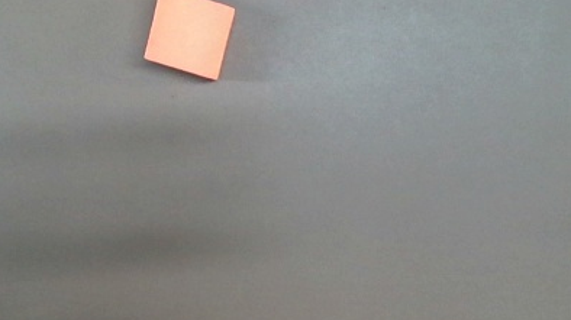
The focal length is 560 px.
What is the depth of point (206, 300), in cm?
57.2
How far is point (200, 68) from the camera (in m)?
0.461
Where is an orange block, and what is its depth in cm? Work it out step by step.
Position in the image: (189, 34)
Endpoints: (152, 23), (227, 42)
Apparent span = √((227 - 152)² + (42 - 23)²) = 77 px
Real span ≈ 6.2 cm
Distance = focal length · real span / apparent span = 560 · 6.2 / 77 = 45.1 cm
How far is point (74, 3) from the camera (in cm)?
50.7
